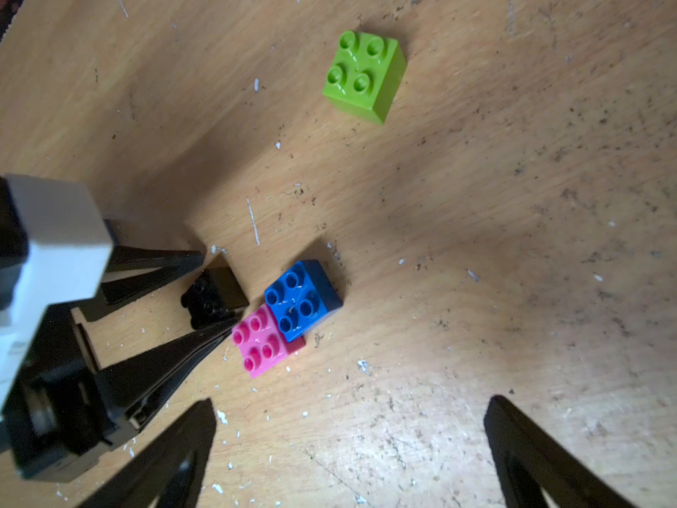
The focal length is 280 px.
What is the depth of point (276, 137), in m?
0.187
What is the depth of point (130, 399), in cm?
15.5
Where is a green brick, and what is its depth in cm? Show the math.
Pixel: (364, 76)
Opposite edges: (333, 62), (398, 86)
Span in pixels = sqrt((398 - 333)^2 + (86 - 62)^2) = 69 px
Real span: about 3.6 cm
Distance from the camera = focal length * real span / span in pixels = 280 * 3.6 / 69 = 14.6 cm
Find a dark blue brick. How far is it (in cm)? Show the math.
Pixel: (302, 299)
Opposite edges: (274, 314), (328, 279)
Span in pixels = sqrt((328 - 274)^2 + (314 - 279)^2) = 64 px
Real span: about 3.5 cm
Distance from the camera = focal length * real span / span in pixels = 280 * 3.5 / 64 = 15.3 cm
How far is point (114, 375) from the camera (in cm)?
15.7
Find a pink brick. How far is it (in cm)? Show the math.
Pixel: (257, 335)
Opposite edges: (245, 318), (280, 361)
Span in pixels = sqrt((280 - 245)^2 + (361 - 318)^2) = 55 px
Real span: about 3.1 cm
Distance from the camera = focal length * real span / span in pixels = 280 * 3.1 / 55 = 15.8 cm
